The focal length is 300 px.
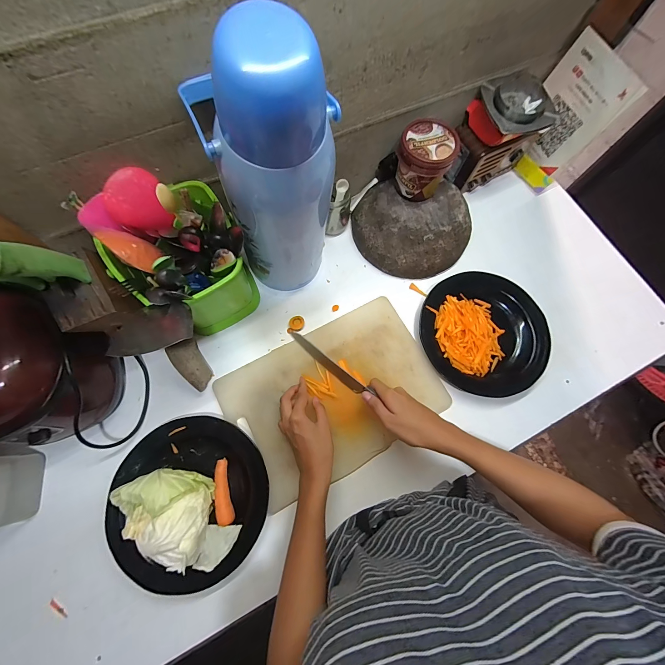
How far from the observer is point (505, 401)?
50.6cm

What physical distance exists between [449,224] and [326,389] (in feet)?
1.243

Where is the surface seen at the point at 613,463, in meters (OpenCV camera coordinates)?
(1.270, 0.592, 1.335)

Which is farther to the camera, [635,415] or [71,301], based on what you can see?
[635,415]

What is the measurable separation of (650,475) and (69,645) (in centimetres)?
202.3

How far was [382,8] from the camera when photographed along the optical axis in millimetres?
343

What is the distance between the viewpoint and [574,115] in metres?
0.571

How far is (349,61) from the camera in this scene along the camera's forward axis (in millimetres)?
376

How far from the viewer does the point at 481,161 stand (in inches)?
22.64

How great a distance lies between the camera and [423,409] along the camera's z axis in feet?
1.375

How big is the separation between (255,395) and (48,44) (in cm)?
44.3

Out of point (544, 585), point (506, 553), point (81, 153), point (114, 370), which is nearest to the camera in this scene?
point (544, 585)

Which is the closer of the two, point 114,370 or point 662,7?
point 114,370

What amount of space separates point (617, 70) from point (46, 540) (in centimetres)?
119.5

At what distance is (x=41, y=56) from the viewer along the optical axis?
24.9 cm

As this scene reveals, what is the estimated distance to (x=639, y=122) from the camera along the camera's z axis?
1.184 meters

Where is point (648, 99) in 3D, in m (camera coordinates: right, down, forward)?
(1.280, -0.943, 1.194)

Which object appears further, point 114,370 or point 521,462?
point 114,370

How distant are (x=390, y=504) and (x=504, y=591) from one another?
0.759 ft

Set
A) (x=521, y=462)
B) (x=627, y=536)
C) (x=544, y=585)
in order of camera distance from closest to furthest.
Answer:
(x=544, y=585), (x=627, y=536), (x=521, y=462)

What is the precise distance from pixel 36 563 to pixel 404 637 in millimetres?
565

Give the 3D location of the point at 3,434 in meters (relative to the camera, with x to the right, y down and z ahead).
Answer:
(-0.374, 0.115, 0.335)

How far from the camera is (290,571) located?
0.368 meters
